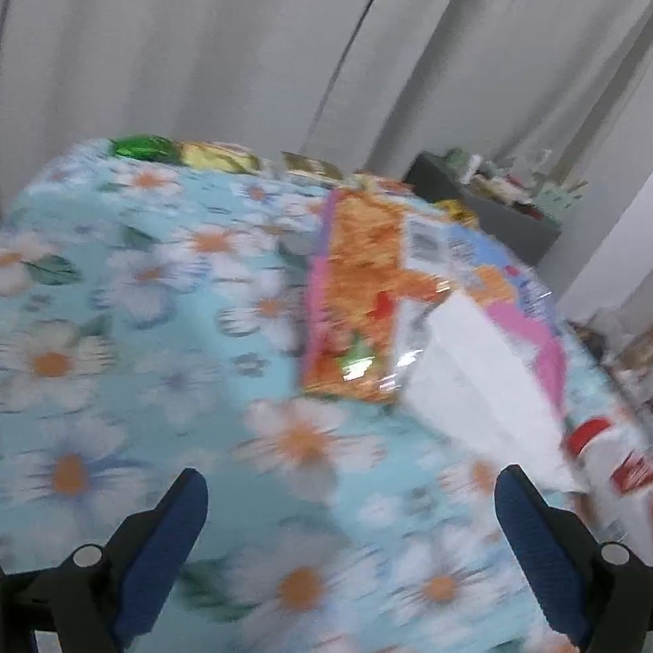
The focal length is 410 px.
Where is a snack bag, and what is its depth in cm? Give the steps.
Location: (378, 267)
Edge pixels: (307, 287), (436, 304)
Size in the image = √((436 - 307)² + (304 - 287)²) = 130 px
Real size ≈ 7.7 cm
Depth = focal length × real size / size in the image = 410 × 7.7 / 130 = 24.3 cm
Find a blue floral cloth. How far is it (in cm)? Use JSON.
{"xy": [352, 641], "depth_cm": 13.4}
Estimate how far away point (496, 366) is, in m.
0.250
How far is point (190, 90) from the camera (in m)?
0.774
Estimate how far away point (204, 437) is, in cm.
17.2
